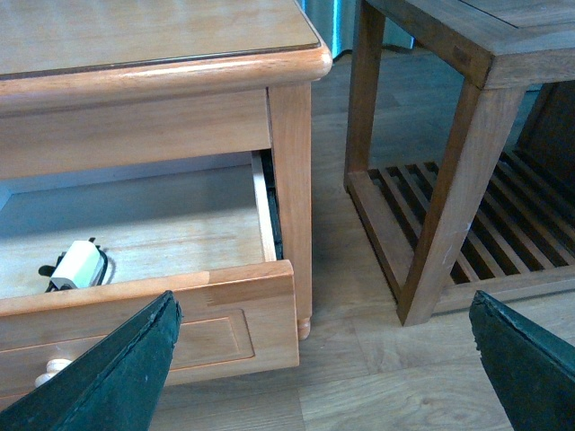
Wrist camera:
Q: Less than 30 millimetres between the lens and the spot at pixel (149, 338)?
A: no
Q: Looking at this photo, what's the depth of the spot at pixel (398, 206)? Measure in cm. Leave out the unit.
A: 79.0
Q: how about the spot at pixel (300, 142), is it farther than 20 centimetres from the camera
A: yes
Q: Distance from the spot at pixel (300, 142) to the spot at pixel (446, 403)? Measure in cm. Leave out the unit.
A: 47.4
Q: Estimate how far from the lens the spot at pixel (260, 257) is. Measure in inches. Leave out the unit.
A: 15.0
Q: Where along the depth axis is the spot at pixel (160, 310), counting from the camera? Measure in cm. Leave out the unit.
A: 8.7
